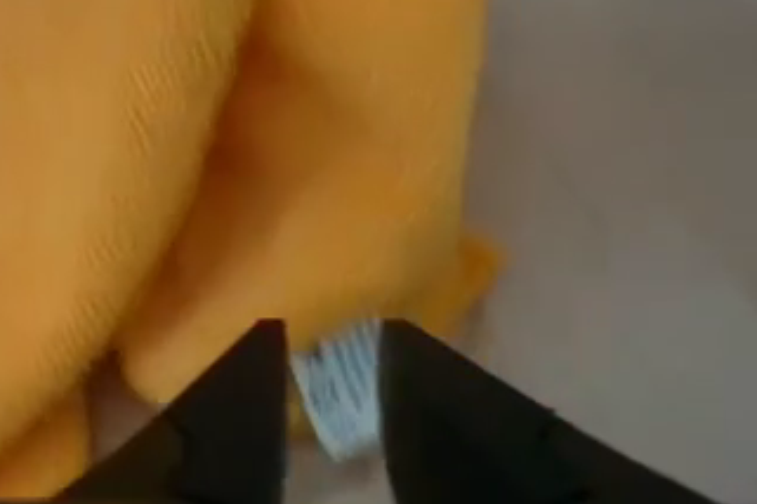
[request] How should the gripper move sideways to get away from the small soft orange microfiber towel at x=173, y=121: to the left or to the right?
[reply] right
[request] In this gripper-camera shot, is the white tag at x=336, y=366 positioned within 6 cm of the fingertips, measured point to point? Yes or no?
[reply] yes
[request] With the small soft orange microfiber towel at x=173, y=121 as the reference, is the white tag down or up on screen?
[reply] down
